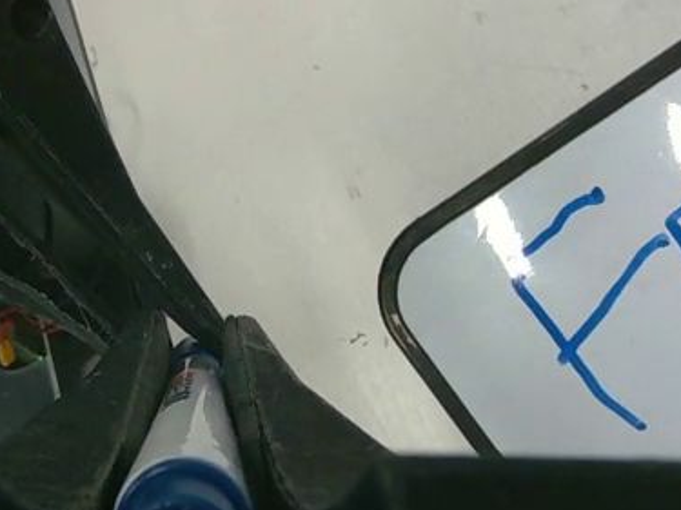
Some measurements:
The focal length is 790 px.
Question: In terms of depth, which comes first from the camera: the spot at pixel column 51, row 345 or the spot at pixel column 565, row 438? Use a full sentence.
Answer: Between the spot at pixel column 51, row 345 and the spot at pixel column 565, row 438, the one closer to the camera is the spot at pixel column 565, row 438.

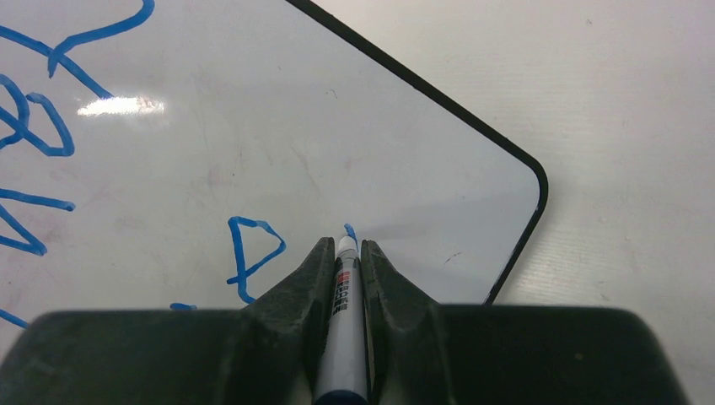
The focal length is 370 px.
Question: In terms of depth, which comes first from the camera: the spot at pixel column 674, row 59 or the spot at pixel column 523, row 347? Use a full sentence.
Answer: Between the spot at pixel column 674, row 59 and the spot at pixel column 523, row 347, the one closer to the camera is the spot at pixel column 523, row 347.

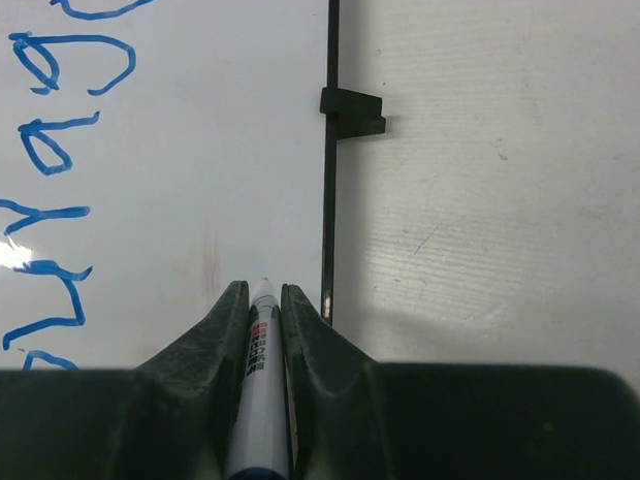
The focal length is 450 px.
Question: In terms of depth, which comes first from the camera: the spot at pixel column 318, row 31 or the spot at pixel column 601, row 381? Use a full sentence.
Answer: Between the spot at pixel column 318, row 31 and the spot at pixel column 601, row 381, the one closer to the camera is the spot at pixel column 601, row 381.

